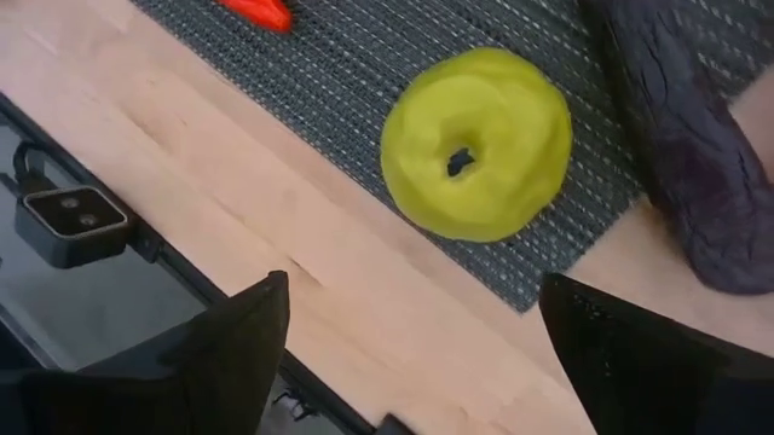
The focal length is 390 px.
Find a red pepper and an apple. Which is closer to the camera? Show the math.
Red pepper: at (278, 19), depth ≈ 19.3 cm
Apple: at (477, 133), depth ≈ 12.4 cm
Compare the depths: 12.4 < 19.3
Closer to the camera: apple
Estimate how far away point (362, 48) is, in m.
0.20
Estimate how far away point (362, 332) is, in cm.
23.3
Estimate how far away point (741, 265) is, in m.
0.14
